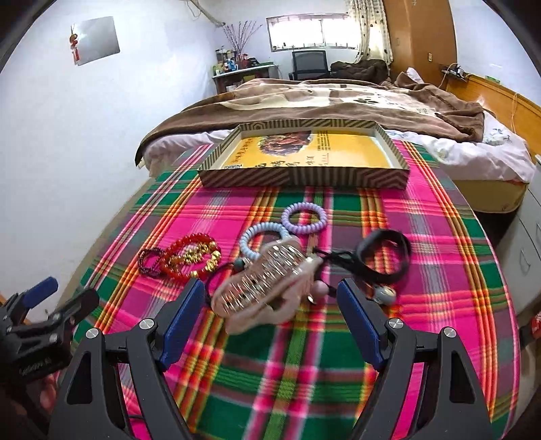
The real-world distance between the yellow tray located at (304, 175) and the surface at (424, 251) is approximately 18.3cm.
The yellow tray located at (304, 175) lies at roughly 27.7cm from the camera.
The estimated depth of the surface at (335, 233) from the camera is 22.1cm.
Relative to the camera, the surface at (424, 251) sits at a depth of 17.9cm.
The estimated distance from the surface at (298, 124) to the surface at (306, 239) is 32.9cm.
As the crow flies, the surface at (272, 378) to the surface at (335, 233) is 16.0cm.
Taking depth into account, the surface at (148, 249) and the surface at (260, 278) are 17.5cm apart.
